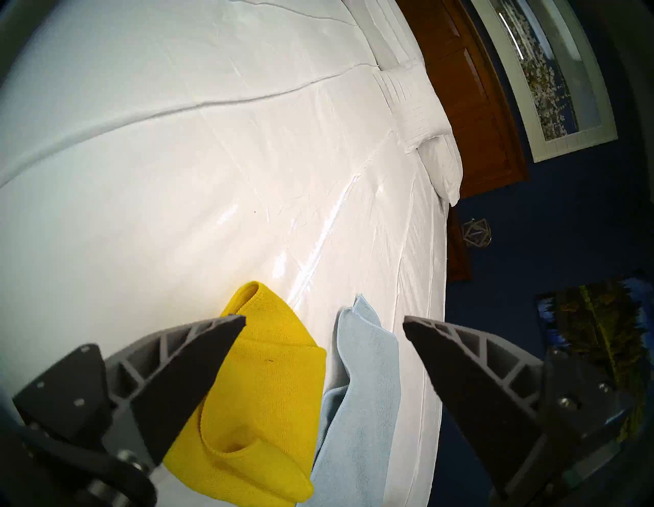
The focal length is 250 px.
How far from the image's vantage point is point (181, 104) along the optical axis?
0.198 m

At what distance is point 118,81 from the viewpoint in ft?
0.492

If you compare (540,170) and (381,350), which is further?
(540,170)

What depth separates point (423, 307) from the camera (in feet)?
2.305

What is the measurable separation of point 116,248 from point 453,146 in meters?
1.425

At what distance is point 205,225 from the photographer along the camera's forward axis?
0.633 feet

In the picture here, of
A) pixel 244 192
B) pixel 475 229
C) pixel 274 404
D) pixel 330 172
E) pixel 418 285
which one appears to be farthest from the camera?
pixel 475 229

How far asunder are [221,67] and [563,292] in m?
1.988

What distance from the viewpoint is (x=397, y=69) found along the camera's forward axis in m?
0.984

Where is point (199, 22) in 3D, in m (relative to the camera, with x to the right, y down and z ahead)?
(-0.153, -0.279, 0.241)

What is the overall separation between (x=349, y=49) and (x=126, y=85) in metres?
0.864

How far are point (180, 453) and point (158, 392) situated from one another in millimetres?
103

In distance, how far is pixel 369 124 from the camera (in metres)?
0.714

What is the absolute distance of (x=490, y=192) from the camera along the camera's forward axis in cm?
181.6

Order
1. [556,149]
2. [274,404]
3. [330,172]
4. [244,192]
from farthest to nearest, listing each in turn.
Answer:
[556,149], [330,172], [244,192], [274,404]

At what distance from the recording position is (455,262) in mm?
1835

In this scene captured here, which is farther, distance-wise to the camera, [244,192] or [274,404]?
[244,192]

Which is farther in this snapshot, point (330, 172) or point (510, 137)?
point (510, 137)

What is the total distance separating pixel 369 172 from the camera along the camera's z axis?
61.7 cm

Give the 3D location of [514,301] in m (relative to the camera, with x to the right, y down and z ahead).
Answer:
(1.263, 0.328, 1.512)

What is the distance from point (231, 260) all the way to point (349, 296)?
0.704ft

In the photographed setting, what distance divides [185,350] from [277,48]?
1.675 feet

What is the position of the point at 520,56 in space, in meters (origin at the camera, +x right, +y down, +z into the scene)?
(1.226, -1.225, 1.191)
